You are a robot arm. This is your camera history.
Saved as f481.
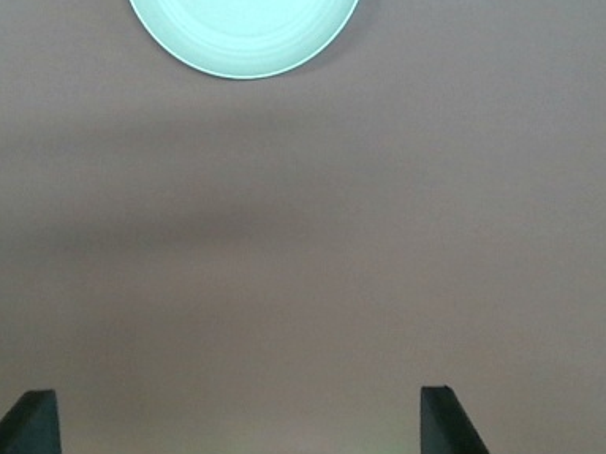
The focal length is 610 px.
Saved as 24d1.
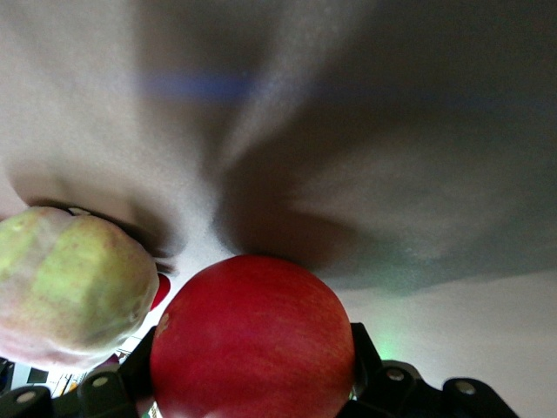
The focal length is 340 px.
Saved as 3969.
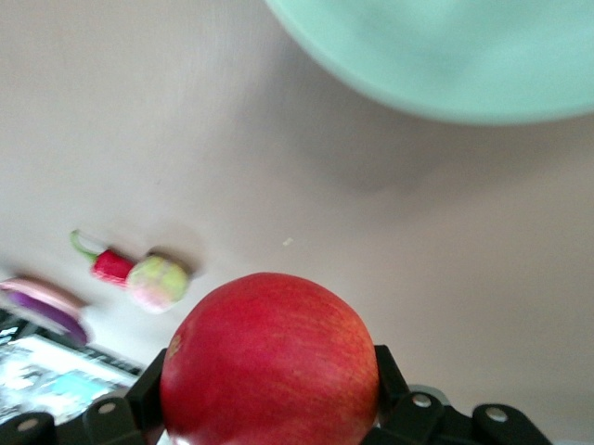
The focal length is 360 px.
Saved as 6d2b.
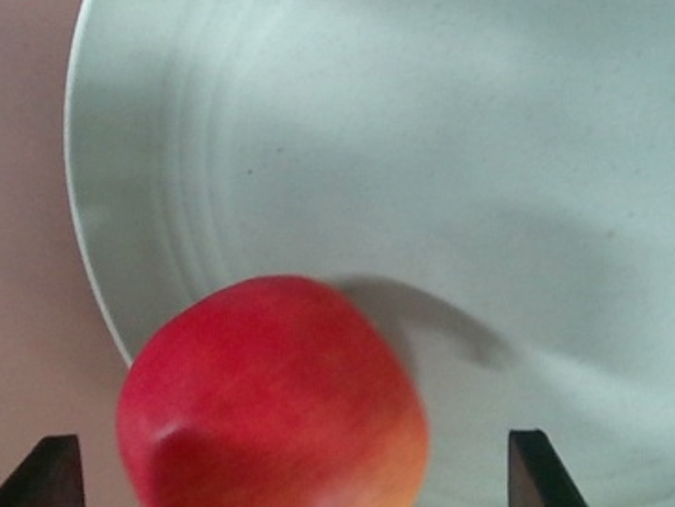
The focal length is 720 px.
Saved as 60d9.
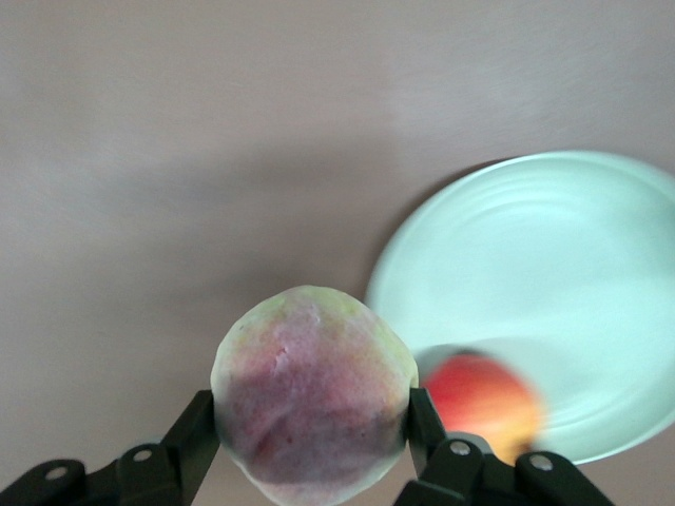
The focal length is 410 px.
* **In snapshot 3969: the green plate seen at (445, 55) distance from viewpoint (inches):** 6.8
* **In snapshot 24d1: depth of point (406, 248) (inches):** 4.5
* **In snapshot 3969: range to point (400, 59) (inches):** 7.0
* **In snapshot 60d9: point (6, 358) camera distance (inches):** 14.1
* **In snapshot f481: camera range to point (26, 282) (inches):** 26.3
